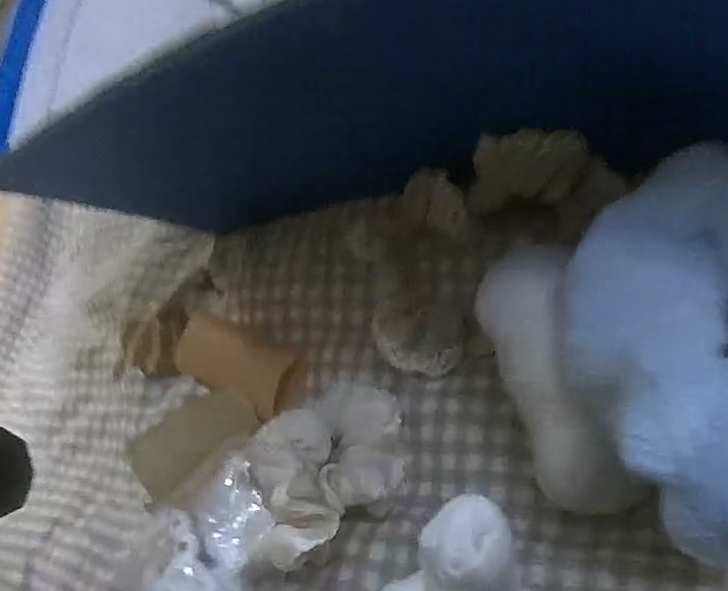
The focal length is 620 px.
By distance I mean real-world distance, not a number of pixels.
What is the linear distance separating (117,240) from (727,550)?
0.290m

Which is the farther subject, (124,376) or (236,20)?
(124,376)

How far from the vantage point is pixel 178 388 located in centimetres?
21.6

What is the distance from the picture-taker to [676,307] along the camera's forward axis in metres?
0.100

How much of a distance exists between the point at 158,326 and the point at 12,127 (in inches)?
3.87

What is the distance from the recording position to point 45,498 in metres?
0.234

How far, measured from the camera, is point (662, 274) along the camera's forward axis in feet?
0.351

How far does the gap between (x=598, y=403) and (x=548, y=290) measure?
3.0 cm

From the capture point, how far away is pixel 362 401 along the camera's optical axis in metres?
0.172

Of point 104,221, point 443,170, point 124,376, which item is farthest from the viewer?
point 104,221

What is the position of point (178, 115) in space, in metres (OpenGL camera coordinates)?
(-0.045, 0.045, -0.142)

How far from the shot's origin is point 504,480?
14.3cm

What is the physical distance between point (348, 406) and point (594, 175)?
0.092 meters

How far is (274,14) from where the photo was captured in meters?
0.100

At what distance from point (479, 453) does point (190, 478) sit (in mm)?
86

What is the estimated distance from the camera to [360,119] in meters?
0.149

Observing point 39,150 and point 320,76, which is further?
point 39,150

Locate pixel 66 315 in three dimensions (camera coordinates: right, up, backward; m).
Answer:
(-0.155, -0.001, -0.302)

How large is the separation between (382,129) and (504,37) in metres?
0.053

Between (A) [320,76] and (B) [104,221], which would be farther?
(B) [104,221]

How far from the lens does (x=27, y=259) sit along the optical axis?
35.5cm

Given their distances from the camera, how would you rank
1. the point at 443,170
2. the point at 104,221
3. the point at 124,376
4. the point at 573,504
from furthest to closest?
1. the point at 104,221
2. the point at 124,376
3. the point at 443,170
4. the point at 573,504

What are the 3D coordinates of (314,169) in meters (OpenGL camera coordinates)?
(-0.015, 0.038, -0.184)
